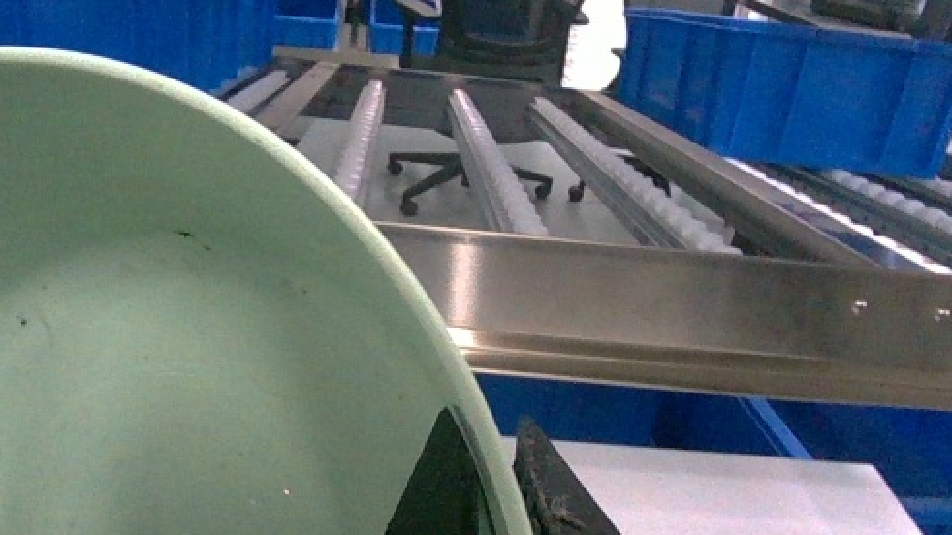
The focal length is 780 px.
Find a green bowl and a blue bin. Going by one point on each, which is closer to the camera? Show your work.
Green bowl: at (117, 384), depth: about 12.0 cm
Blue bin: at (759, 92), depth: about 100.9 cm
Compare the depths: 12.0 < 100.9
Answer: green bowl
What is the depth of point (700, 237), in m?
0.673
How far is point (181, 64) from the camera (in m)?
0.984
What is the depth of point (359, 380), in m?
0.102
